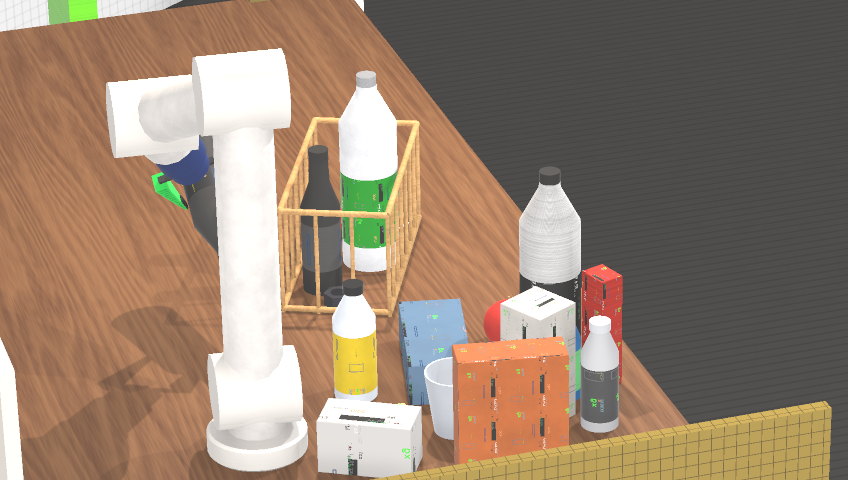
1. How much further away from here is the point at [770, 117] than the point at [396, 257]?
2.35 m
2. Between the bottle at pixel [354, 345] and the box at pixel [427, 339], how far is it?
0.13 m
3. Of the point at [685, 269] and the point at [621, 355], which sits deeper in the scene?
the point at [685, 269]
